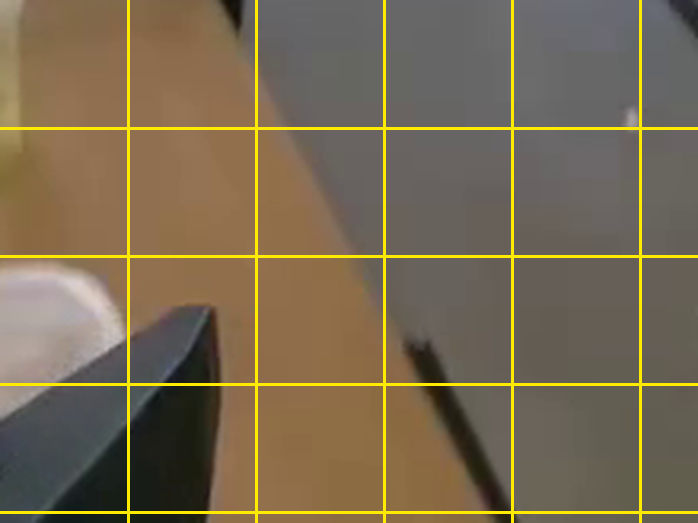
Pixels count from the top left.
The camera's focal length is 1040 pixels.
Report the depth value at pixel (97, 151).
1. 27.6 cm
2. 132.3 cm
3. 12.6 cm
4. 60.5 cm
1
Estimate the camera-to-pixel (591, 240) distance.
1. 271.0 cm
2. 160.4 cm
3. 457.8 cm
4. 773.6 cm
2
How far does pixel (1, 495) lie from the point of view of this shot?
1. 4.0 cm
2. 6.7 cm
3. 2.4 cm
2
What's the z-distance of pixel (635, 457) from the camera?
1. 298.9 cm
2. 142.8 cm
2
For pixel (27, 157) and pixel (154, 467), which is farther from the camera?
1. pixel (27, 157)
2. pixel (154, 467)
1
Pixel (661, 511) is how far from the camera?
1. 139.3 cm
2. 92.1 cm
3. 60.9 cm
1
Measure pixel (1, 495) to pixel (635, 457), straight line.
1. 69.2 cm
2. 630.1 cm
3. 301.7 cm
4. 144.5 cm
4
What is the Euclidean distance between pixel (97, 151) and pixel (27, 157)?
1.8 cm
